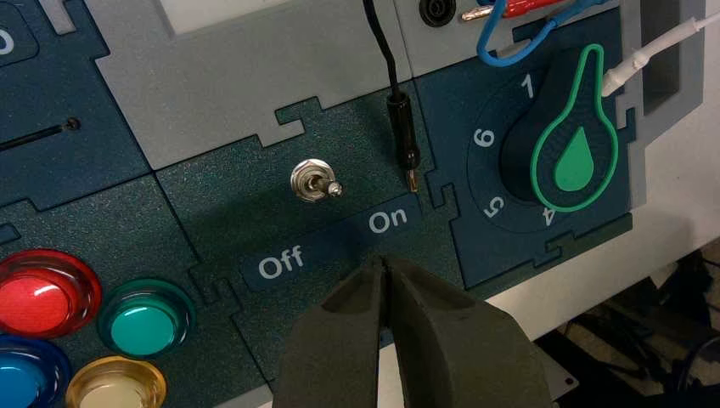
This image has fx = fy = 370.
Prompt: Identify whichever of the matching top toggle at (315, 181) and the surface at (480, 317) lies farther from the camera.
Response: matching top toggle at (315, 181)

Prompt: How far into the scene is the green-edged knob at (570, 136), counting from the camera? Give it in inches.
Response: 5.7

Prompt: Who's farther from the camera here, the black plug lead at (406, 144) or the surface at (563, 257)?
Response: surface at (563, 257)

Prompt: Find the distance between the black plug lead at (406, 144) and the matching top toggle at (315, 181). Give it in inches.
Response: 1.4

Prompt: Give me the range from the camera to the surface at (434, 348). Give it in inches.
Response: 3.0

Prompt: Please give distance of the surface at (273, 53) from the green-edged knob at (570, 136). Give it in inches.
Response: 4.6

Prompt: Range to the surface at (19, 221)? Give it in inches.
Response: 4.7

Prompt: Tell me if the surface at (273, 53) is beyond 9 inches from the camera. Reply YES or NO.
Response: NO

